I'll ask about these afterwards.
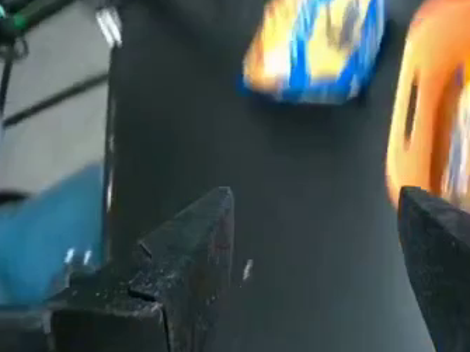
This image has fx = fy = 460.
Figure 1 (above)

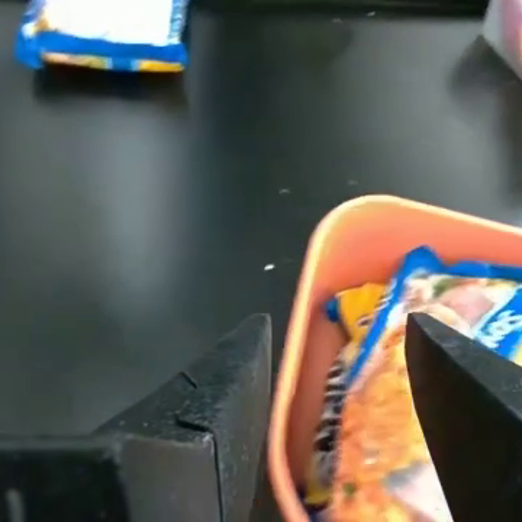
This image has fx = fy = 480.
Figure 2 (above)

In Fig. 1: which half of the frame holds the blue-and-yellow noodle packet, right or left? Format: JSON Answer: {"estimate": "right"}
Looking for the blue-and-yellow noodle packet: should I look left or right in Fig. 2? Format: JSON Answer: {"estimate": "left"}
